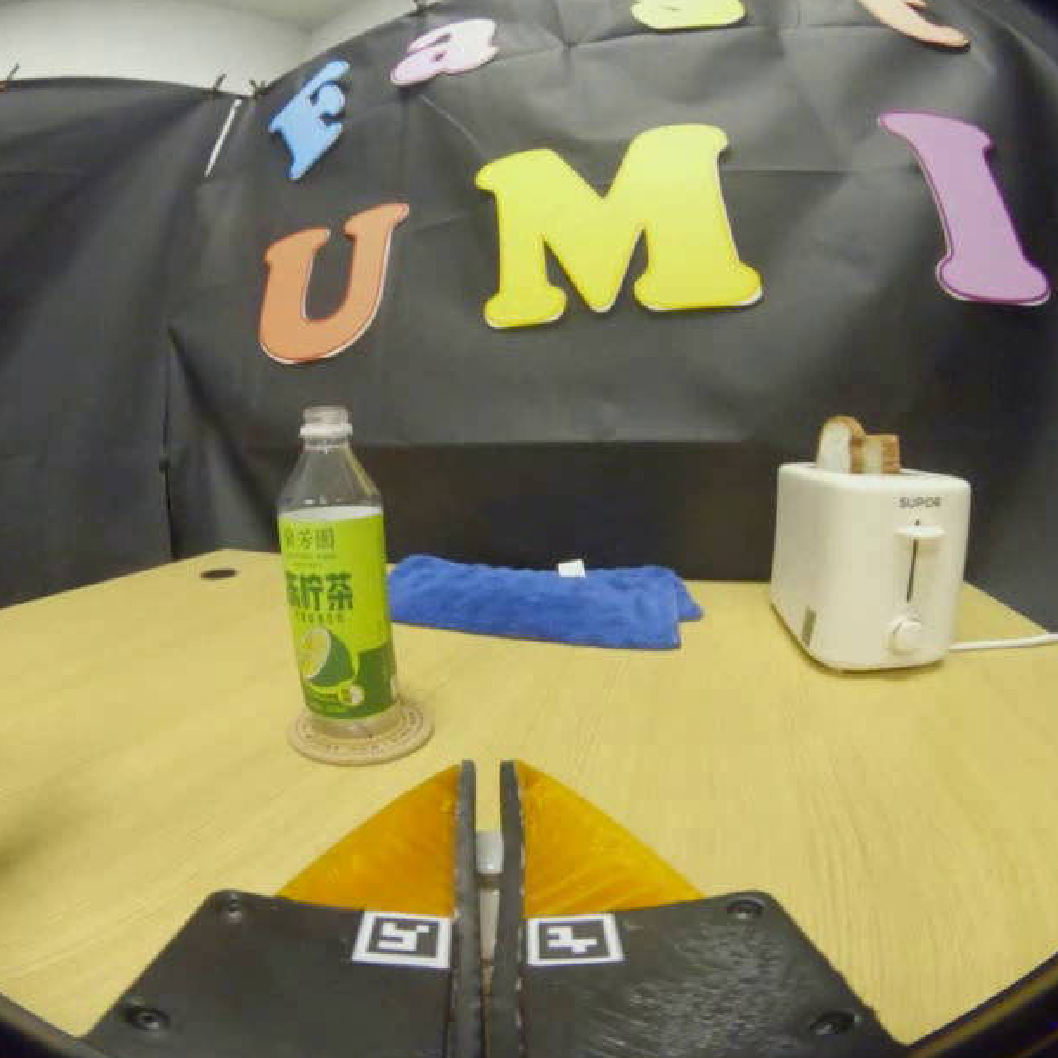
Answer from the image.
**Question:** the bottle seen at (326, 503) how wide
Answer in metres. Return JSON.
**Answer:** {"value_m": 0.056}

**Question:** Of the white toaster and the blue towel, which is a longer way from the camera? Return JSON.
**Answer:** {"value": "blue towel"}

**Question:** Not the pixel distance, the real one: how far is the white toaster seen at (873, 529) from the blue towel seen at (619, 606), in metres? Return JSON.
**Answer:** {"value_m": 0.266}

